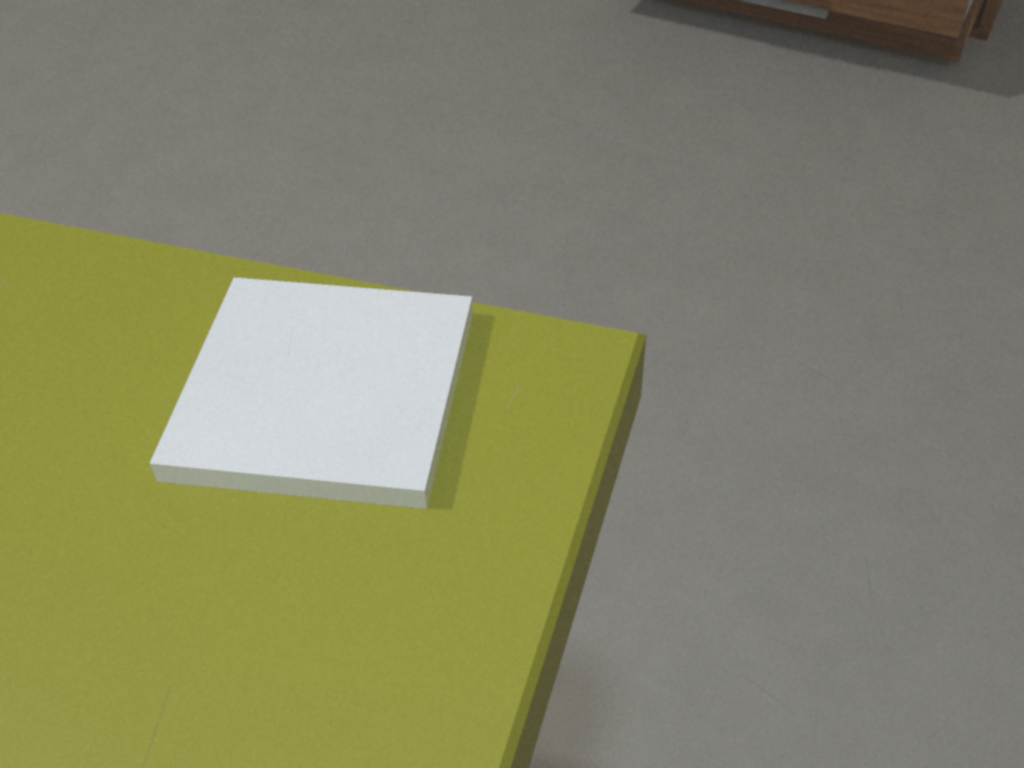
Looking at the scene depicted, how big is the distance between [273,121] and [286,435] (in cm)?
129.3

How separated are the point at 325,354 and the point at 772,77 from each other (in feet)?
4.47

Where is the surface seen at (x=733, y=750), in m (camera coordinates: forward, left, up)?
(0.916, -0.172, -0.285)

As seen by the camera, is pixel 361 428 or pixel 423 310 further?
pixel 423 310

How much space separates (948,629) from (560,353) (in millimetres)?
778

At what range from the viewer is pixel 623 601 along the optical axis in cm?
101.1

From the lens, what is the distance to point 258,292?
0.33m

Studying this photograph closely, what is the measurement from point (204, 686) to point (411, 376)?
0.312 ft

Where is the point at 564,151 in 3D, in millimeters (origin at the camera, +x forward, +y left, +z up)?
(1457, -65, 287)

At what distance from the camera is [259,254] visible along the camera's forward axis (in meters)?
1.34

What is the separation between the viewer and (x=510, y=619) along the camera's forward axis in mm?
267

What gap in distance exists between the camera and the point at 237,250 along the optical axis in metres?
1.34

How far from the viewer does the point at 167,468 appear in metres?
0.29

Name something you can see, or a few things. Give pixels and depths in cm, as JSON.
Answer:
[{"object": "tile", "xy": [319, 393], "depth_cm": 30.6}]

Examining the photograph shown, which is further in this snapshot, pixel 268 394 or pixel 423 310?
pixel 423 310

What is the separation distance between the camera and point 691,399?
3.836 feet

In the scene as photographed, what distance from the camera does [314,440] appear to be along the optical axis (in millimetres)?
295
